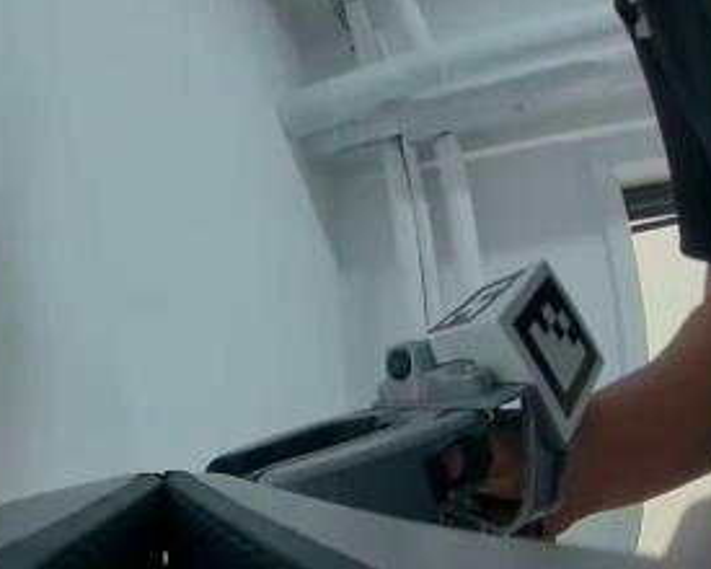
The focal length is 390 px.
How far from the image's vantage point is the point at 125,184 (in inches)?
21.30

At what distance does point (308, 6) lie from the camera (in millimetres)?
1766

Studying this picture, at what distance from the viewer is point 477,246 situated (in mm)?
1387

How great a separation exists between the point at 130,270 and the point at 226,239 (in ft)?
1.021

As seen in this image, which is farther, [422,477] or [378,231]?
[378,231]

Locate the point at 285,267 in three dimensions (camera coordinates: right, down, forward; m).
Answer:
(-0.193, -0.049, 1.122)

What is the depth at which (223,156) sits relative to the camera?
865 mm

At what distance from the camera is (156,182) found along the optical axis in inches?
24.35

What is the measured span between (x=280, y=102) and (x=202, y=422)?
1104mm

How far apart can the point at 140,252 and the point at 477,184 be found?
1360mm

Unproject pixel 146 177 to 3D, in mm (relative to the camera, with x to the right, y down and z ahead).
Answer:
(-344, -195, 594)

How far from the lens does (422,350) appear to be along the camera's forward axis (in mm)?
229

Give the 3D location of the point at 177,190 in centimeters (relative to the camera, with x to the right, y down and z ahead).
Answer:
(-32.2, -18.6, 67.6)

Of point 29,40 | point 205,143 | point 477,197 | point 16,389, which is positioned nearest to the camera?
point 16,389

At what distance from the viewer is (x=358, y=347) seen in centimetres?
162.6

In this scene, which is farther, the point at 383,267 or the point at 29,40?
the point at 383,267

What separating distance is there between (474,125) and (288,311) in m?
0.944

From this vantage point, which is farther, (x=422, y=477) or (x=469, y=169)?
(x=469, y=169)

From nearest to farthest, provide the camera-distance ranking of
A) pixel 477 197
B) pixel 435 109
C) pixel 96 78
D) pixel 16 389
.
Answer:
pixel 16 389
pixel 96 78
pixel 435 109
pixel 477 197

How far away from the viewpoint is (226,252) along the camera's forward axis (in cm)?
82.0

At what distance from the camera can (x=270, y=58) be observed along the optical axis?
130.8 centimetres

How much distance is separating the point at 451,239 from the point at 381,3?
105.0cm

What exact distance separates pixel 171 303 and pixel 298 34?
164.7cm
